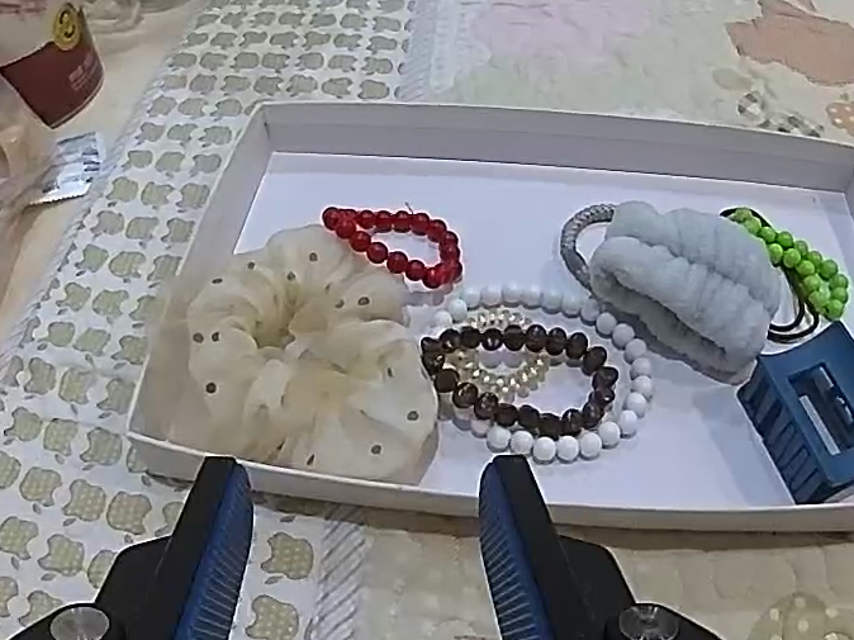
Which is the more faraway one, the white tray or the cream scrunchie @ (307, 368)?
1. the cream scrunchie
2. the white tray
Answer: 2. the white tray
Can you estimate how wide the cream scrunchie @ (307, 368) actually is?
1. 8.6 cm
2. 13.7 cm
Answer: 1. 8.6 cm
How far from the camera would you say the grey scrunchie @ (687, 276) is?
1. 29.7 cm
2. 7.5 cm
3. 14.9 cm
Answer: 1. 29.7 cm
